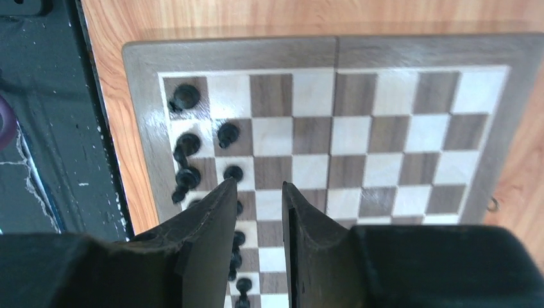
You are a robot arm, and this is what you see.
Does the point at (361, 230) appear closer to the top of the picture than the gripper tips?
No.
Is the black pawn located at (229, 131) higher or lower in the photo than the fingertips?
Higher.
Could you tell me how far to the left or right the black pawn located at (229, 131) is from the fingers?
Left 2.3 centimetres.
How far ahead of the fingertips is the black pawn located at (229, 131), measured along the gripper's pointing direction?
5.8 centimetres.
